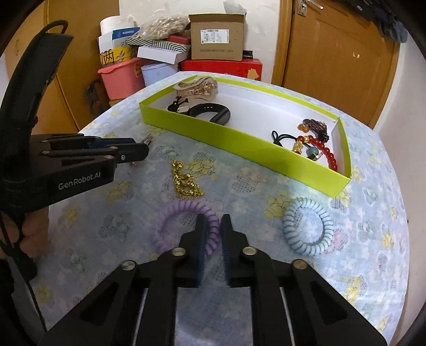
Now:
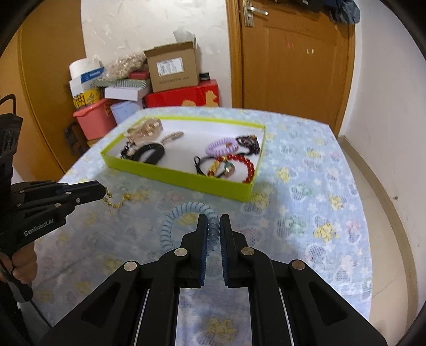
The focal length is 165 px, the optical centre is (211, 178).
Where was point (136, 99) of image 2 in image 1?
[172, 62]
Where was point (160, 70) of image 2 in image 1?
[203, 38]
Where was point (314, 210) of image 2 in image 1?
[380, 217]
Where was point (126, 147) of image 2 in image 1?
[176, 102]
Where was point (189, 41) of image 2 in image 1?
[240, 14]
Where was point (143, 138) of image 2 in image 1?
[198, 96]
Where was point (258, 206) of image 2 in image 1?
[343, 205]
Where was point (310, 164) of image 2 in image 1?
[373, 169]
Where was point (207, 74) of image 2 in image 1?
[250, 52]
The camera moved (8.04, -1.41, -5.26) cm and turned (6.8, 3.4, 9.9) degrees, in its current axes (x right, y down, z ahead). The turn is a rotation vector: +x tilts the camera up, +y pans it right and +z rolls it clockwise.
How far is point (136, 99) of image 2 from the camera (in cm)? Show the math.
Same point in image 1: (172, 62)
Lens distortion: too large to triangulate
Estimated depth ≈ 66.6 cm
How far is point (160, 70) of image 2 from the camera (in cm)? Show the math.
Same point in image 1: (203, 38)
Lens distortion: too large to triangulate
Estimated depth ≈ 66.6 cm
